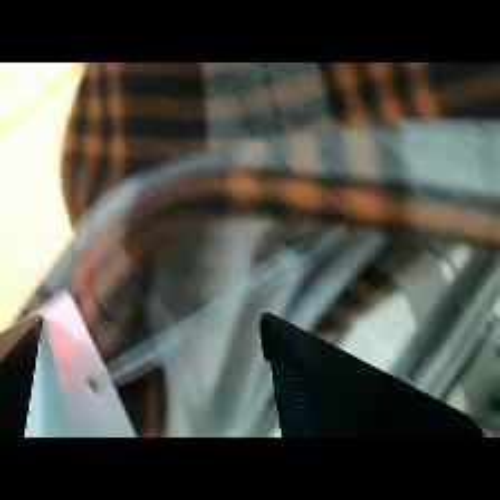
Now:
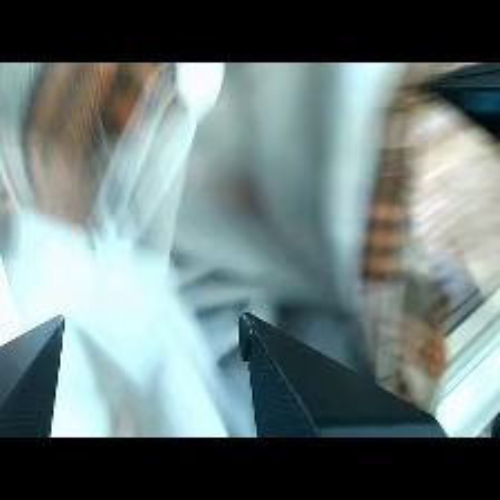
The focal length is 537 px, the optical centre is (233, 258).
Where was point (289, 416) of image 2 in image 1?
on the gripper
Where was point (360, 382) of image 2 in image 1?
on the gripper
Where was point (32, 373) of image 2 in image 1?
on the gripper
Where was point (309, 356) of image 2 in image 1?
on the gripper
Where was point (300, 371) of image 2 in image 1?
on the gripper
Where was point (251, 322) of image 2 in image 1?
on the gripper
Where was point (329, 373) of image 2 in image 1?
on the gripper
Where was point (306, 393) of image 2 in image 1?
on the gripper
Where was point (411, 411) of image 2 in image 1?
on the gripper
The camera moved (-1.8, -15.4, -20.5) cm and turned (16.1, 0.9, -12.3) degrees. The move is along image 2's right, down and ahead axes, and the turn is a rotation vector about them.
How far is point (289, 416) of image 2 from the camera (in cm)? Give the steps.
Same point in image 1: it moves with the camera, so can't triangulate
Depth ≈ 12.4 cm
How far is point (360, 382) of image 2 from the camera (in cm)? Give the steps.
Same point in image 1: it moves with the camera, so can't triangulate
Depth ≈ 11.6 cm
